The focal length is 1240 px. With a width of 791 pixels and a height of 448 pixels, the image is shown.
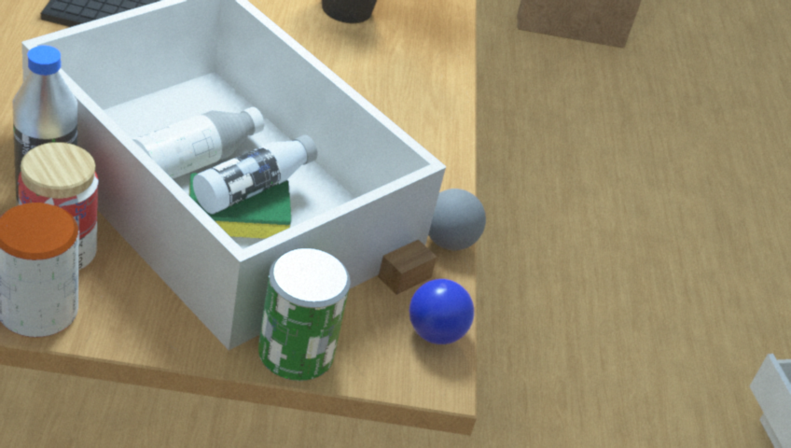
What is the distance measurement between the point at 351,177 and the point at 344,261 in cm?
16.2

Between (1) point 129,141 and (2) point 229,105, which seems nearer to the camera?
(1) point 129,141

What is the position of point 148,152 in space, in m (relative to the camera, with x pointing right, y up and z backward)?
(-0.258, 0.075, -1.293)

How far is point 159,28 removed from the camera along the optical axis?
139.4 cm

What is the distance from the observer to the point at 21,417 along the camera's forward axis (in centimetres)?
220.3

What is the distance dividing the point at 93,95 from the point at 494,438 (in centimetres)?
123.6

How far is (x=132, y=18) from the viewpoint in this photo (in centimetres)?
135.6

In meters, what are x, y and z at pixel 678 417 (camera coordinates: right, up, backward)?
(0.569, -0.389, -2.481)

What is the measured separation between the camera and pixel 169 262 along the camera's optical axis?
1.213m

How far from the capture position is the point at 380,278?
1292 millimetres

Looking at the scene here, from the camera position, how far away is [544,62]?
131.92 inches

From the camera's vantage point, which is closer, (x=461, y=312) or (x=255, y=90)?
(x=461, y=312)

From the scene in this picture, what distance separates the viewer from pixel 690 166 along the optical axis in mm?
3116

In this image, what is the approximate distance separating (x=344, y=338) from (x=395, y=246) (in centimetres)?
12.0

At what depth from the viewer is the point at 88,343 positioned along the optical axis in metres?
1.160

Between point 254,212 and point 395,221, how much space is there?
0.497ft

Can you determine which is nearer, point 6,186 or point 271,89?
point 6,186

